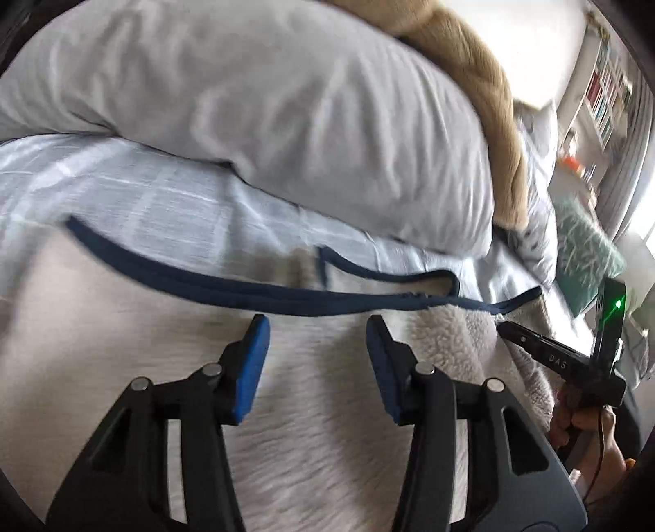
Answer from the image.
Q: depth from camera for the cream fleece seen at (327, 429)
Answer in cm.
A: 10.2 centimetres
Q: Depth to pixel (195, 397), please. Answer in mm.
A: 63 millimetres
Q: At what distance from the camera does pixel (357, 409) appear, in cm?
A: 11.2 centimetres
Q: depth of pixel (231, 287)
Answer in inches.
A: 5.4 inches
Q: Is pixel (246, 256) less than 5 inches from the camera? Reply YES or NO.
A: NO
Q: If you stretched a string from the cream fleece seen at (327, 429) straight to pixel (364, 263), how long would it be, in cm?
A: 15.3 centimetres
